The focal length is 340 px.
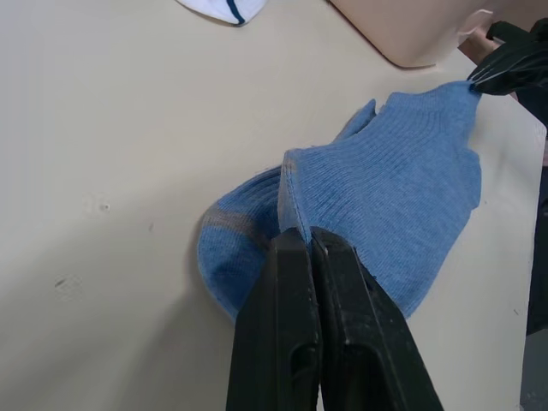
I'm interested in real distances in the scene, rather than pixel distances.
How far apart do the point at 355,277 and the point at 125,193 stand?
0.092 metres

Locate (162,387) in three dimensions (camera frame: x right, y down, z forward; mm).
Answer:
(-31, 51, 95)

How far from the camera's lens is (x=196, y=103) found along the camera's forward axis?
172 mm

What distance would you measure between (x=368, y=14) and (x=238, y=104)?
236mm

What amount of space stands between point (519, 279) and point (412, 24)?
24.4 centimetres

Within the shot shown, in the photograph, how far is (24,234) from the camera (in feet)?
0.334

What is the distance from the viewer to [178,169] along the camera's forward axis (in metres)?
0.142

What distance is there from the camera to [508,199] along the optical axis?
11.90 inches

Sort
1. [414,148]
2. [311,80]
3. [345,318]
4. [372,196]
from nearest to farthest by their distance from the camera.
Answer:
[345,318] → [372,196] → [414,148] → [311,80]

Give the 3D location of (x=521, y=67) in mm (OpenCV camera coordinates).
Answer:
(157, -88, 213)

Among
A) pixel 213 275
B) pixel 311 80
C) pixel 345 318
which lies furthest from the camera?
pixel 311 80

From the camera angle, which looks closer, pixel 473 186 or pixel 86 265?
pixel 86 265

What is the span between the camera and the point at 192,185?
0.460ft

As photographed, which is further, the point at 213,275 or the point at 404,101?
the point at 404,101

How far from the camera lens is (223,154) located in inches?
6.26

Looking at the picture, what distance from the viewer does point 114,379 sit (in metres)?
0.092

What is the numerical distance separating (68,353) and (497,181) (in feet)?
1.153

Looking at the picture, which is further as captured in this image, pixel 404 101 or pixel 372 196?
pixel 404 101

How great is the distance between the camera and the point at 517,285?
224mm

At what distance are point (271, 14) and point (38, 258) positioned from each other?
0.849ft

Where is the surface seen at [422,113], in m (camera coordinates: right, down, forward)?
(0.096, -0.060, 0.218)

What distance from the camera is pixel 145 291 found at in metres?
0.108

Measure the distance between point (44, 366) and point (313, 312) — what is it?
0.074m
